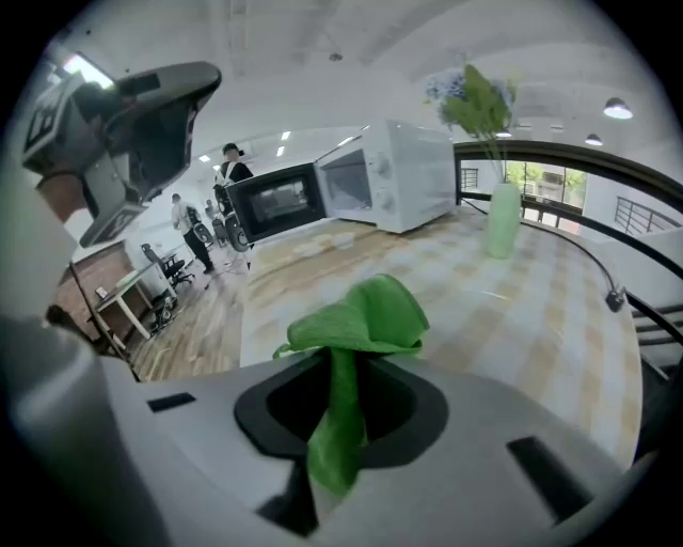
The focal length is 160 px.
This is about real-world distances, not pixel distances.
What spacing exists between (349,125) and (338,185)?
12.103 ft

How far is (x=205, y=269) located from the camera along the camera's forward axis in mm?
2746

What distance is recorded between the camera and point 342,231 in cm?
48.9

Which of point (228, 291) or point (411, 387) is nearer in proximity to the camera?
point (411, 387)

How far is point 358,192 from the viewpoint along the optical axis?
68.3cm

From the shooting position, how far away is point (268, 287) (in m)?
0.28

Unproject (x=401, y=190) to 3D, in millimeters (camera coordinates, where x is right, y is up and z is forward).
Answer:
(117, 158, 301)

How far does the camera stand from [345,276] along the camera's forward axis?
0.27m

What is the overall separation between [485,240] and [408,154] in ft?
0.80

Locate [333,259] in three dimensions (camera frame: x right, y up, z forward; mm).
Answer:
(-23, 18, 329)

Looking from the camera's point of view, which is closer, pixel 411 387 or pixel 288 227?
pixel 411 387

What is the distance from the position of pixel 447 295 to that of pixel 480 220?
375 mm

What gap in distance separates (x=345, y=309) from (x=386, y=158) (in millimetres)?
309

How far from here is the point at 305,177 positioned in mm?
566

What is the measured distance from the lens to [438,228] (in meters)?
0.38

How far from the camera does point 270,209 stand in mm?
567

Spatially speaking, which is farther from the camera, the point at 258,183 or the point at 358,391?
the point at 258,183

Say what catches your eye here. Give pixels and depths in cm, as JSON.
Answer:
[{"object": "cloth", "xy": [367, 315], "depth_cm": 11.1}]
